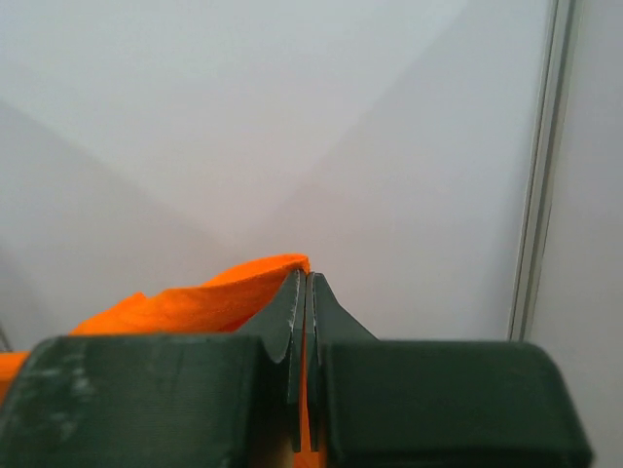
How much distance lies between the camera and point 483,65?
616 mm

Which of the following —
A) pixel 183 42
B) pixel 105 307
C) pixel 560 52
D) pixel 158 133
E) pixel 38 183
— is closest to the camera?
pixel 560 52

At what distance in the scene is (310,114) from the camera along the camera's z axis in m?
0.67

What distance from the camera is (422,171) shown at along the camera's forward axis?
2.264ft

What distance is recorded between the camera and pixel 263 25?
2.035 feet

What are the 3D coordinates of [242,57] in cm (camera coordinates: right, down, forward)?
(-11.9, -29.8, 64.2)

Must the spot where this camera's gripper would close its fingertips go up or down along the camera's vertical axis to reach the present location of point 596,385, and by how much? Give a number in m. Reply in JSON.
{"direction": "down", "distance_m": 0.192}

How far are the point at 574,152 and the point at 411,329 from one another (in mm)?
446

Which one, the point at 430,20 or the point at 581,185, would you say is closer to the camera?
the point at 581,185

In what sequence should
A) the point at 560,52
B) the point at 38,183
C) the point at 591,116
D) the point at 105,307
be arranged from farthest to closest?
the point at 105,307 → the point at 38,183 → the point at 560,52 → the point at 591,116

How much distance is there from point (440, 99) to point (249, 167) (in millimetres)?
358

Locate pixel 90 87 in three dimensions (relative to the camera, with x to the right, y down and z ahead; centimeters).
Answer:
(-40.5, -26.5, 68.5)

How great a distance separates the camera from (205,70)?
0.66m

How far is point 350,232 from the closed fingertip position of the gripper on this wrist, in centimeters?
60.3

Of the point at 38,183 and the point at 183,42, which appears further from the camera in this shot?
the point at 38,183

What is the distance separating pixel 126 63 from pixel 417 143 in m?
0.53

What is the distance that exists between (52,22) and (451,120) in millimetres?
707

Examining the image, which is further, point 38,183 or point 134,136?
point 38,183

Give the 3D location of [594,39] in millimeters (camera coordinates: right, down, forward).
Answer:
(395, -272, 530)

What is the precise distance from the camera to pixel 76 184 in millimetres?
762

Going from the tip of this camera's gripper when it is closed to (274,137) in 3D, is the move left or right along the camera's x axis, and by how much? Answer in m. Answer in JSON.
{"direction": "left", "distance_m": 0.066}

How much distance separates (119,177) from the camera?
74.8cm

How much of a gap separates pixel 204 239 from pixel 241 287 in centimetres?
65.9

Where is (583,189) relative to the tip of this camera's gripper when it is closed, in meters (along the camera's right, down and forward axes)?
(0.397, -0.082, 0.399)

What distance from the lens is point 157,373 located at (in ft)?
0.11

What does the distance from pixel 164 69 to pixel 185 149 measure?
0.14m

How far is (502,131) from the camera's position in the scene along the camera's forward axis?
2.138ft
